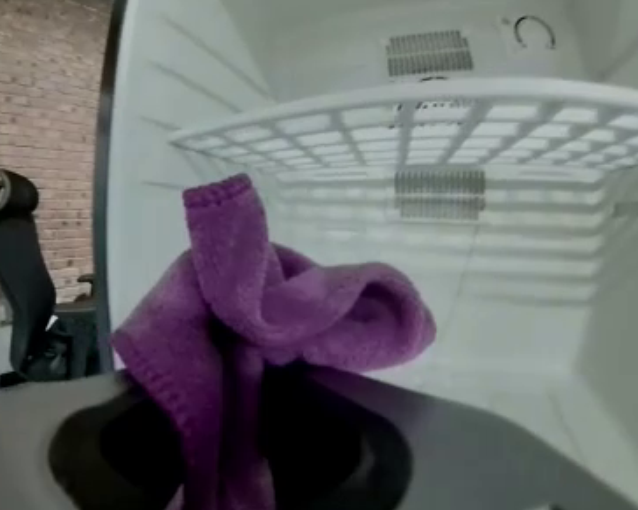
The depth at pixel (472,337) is 259 millimeters.
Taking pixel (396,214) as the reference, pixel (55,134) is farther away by 552 millimeters.
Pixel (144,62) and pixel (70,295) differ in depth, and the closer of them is pixel (144,62).
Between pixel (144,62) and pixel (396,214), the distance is 247 millimeters.
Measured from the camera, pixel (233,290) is 79 millimeters away.
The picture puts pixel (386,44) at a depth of 226 millimeters.
